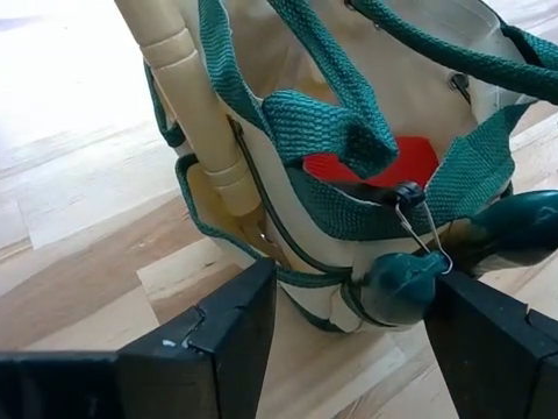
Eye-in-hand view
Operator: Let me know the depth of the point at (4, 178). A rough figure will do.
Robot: 11 inches
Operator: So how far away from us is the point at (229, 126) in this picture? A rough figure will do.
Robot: 5 inches
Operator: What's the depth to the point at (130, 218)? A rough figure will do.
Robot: 10 inches
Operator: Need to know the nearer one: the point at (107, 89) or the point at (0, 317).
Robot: The point at (0, 317)
